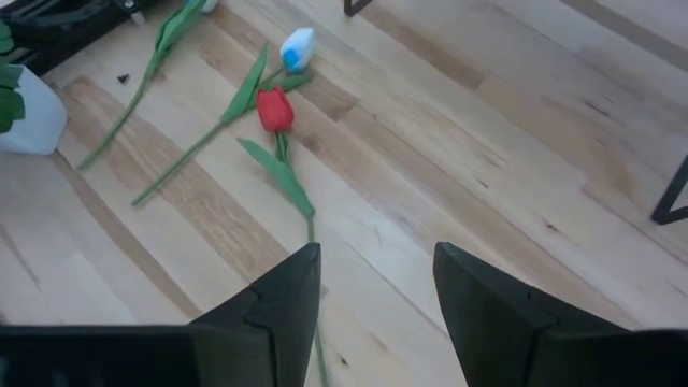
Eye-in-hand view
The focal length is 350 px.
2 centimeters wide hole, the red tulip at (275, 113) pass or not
no
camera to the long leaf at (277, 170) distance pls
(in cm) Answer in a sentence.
Seen from the camera, the long leaf at (277, 170) lies at a depth of 34.1 centimeters.
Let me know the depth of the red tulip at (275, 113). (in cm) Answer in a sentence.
The estimated depth of the red tulip at (275, 113) from the camera is 34.8 centimeters.
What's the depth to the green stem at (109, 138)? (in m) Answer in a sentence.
The camera sees the green stem at (109, 138) at a depth of 0.371 meters.
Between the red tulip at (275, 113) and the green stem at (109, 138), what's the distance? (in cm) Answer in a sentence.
From the red tulip at (275, 113) to the green stem at (109, 138) it is 18.6 centimeters.
